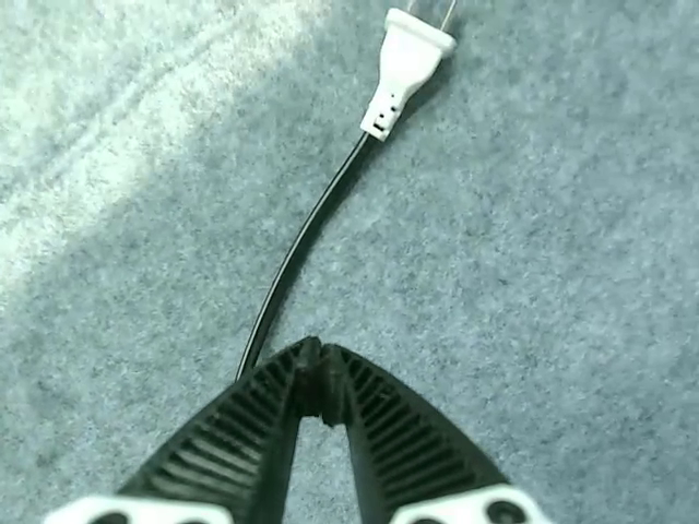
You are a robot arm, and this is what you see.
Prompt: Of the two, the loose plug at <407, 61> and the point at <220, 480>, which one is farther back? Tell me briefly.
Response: The loose plug at <407, 61>, it's more distant.

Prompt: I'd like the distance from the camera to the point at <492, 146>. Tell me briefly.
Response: 177 millimeters.

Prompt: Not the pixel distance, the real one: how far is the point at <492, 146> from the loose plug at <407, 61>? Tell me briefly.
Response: They're about 42 millimeters apart.

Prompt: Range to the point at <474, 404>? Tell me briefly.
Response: 185 millimeters from the camera.

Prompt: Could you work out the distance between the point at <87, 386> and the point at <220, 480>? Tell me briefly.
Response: I get 121 millimeters.

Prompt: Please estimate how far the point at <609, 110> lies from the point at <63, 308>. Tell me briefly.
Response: Looks like 207 millimeters.

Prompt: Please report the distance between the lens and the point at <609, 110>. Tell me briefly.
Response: 177 millimeters from the camera.

